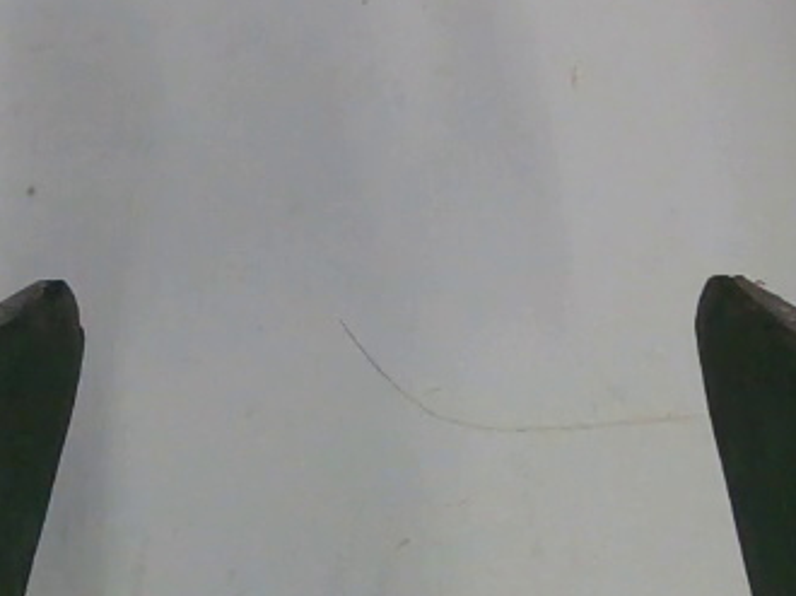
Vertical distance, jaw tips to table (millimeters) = 116
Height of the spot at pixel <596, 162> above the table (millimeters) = 0
